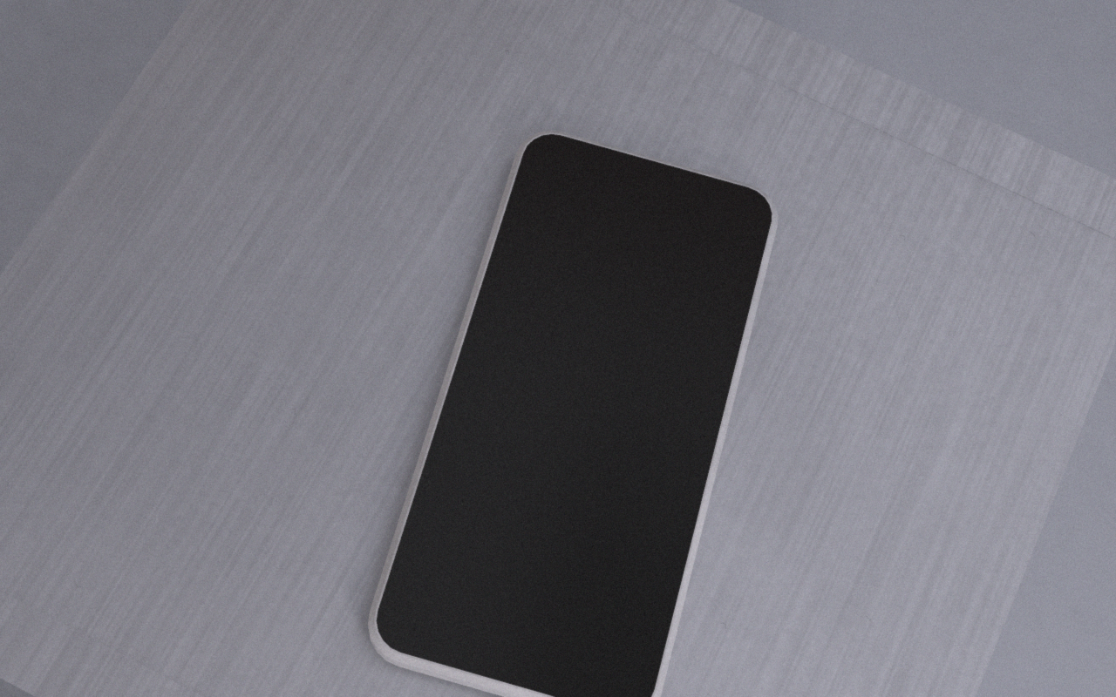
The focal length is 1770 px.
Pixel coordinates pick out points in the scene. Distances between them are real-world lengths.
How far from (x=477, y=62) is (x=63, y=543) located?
0.567 ft

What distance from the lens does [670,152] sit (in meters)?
0.490

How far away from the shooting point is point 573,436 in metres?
0.448

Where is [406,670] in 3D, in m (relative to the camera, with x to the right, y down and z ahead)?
(-0.037, 0.078, 0.430)

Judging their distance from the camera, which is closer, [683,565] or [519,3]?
[683,565]

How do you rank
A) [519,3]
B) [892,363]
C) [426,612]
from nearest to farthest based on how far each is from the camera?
[426,612] → [892,363] → [519,3]

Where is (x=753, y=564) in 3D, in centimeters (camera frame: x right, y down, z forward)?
(4.9, 5.4, 44.7)

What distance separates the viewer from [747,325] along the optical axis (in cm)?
46.4

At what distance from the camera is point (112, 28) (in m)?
0.861

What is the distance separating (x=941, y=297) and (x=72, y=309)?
0.755ft

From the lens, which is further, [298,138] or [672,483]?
[298,138]

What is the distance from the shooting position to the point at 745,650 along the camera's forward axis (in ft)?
1.440

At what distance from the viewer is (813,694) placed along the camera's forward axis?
0.436 m

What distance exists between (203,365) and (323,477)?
0.143 ft

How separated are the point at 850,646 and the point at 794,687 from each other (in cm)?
1.8

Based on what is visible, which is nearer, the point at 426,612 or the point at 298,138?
the point at 426,612

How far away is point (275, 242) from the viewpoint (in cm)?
47.1

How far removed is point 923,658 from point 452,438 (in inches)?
5.10

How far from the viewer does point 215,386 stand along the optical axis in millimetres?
454

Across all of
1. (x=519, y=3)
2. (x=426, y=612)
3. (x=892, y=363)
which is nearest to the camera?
(x=426, y=612)

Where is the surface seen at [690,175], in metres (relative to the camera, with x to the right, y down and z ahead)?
(0.036, -0.047, 0.479)

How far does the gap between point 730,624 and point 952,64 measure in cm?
52.2

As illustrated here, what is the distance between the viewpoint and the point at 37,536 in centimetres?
43.6
